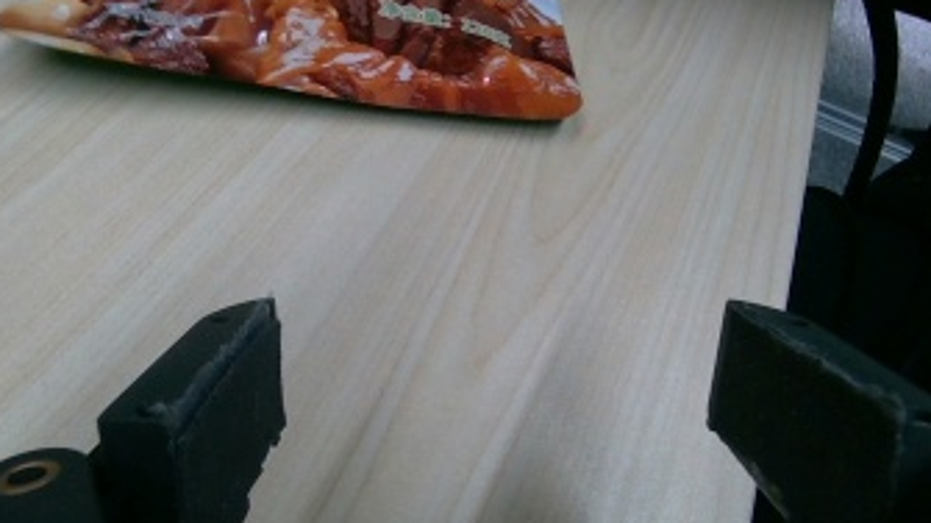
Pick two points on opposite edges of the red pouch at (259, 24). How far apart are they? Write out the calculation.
Real size: about 16.0 cm
Edges: (7, 6), (567, 46)
Size in pixels = sqrt((567 - 7)^2 + (46 - 6)^2) = 561 px
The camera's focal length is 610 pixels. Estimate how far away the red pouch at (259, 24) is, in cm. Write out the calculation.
Distance = focal length * real size / size in pixels = 610 * 16.0 / 561 = 17.4 cm
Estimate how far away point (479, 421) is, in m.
0.137
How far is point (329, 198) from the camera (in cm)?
16.1
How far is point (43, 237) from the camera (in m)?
0.143
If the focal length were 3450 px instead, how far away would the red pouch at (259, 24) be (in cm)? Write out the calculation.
Distance = focal length * real size / size in pixels = 3450 * 16.0 / 561 = 98.4 cm
